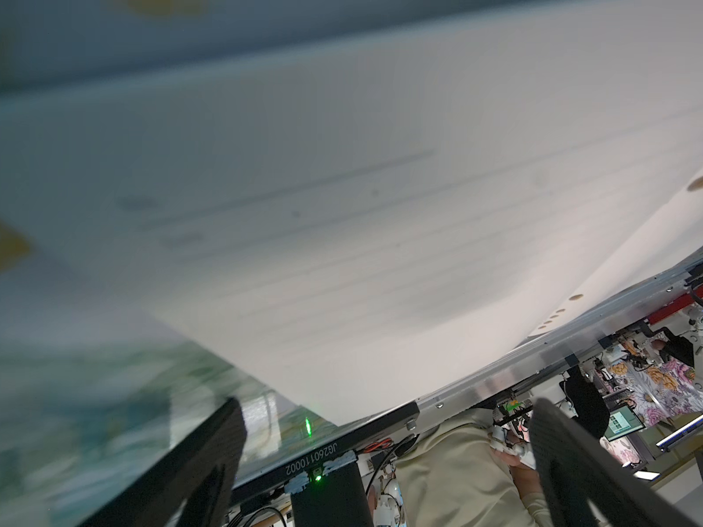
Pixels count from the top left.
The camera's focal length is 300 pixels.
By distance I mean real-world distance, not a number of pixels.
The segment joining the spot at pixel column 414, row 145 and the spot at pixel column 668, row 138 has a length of 0.057 m.
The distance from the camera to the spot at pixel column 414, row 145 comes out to 0.041 m.
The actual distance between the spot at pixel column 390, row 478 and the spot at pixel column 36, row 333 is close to 1.084 m.
